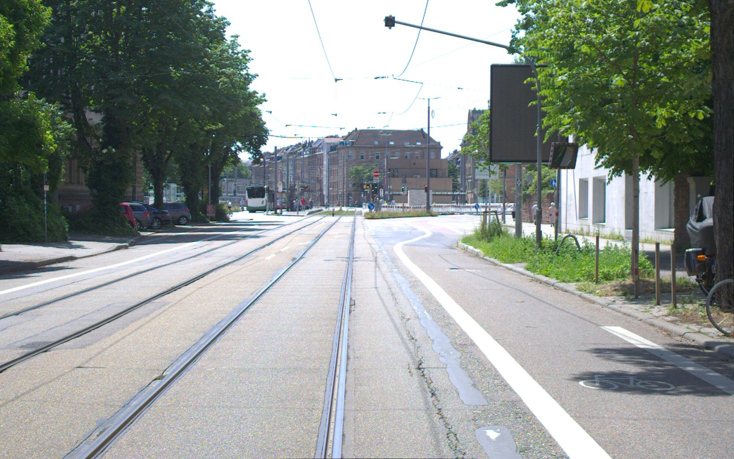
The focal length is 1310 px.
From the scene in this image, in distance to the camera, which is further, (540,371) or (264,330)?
(264,330)

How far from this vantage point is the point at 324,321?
17.2 metres

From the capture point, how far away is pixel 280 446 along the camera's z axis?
8317 mm

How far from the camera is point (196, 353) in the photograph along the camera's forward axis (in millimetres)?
13520

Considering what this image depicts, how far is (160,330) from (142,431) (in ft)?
22.6

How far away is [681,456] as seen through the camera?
8106 millimetres

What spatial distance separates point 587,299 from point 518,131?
1980cm

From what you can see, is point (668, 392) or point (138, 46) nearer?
point (668, 392)

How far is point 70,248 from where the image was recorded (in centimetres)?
4486

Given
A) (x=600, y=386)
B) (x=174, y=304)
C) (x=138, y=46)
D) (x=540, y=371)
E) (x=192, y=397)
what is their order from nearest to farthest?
(x=192, y=397)
(x=600, y=386)
(x=540, y=371)
(x=174, y=304)
(x=138, y=46)

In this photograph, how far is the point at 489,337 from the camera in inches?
591

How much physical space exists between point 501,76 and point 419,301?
22007 mm

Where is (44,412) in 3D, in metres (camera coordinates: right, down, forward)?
(-2.33, 1.35, 9.53)

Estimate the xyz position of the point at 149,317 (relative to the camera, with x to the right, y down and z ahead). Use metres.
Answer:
(-2.87, 1.23, 17.46)

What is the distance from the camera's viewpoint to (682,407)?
1022cm

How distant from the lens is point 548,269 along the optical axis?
29.4 meters

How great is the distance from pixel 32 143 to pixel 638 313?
2164 cm

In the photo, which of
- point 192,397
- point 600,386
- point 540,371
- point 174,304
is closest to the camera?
point 192,397

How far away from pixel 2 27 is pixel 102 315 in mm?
15588

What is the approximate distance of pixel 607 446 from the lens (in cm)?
862

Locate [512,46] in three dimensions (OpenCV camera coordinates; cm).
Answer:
(392, -470, 3476)

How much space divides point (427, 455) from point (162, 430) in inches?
77.8
